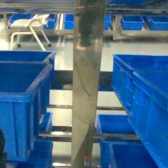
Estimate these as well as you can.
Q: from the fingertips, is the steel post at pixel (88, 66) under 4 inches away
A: no
